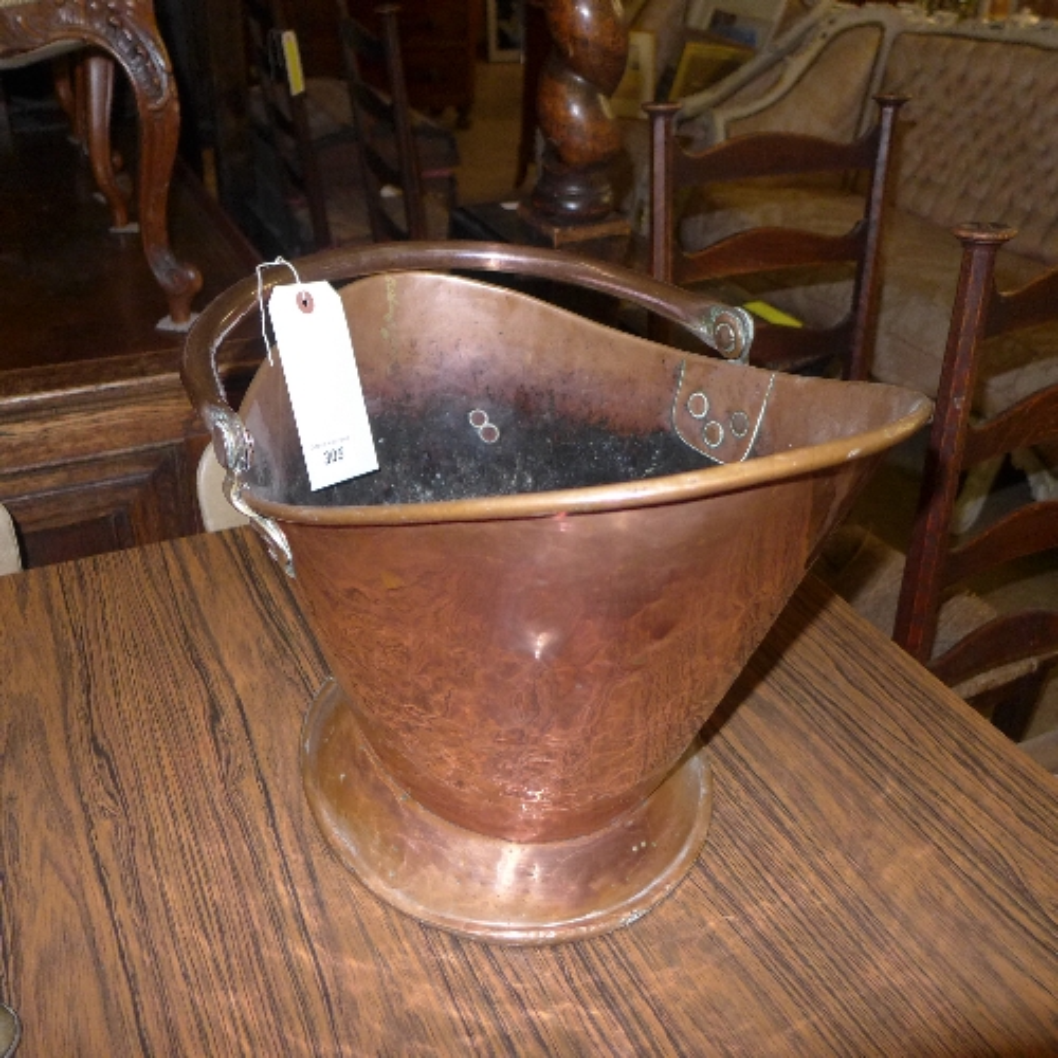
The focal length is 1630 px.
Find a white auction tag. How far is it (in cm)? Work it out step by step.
Pixel: (322, 381)
Opposite edges: (299, 284), (345, 479)
Size in pixels = √((345 − 299)² + (479 − 284)²) = 200 px
Physical size ≈ 11.8 cm
Depth = focal length × physical size / size in pixels = 1630 × 11.8 / 200 = 96.2 cm
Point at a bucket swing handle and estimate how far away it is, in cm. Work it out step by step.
Pixel: (422, 259)
Opposite edges: (180, 373), (743, 309)
Size in pixels = √((743 − 180)² + (373 − 309)²) = 567 px
Physical size ≈ 34.1 cm
Depth = focal length × physical size / size in pixels = 1630 × 34.1 / 567 = 98.0 cm
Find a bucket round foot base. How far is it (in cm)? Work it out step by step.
Pixel: (496, 864)
Opposite edges: (309, 805), (678, 881)
Size in pixels = √((678 − 309)² + (881 − 805)²) = 377 px
Physical size ≈ 21.0 cm
Depth = focal length × physical size / size in pixels = 1630 × 21.0 / 377 = 90.8 cm
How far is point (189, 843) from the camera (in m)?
0.94
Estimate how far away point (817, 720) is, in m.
1.04
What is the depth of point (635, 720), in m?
0.82
